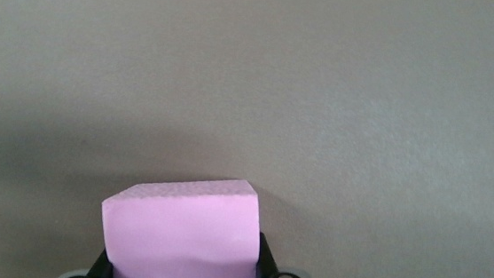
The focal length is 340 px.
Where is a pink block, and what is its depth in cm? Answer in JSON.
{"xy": [184, 239], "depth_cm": 12.3}
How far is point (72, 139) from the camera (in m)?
0.193
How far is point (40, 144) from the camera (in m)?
0.194
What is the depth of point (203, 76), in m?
0.191
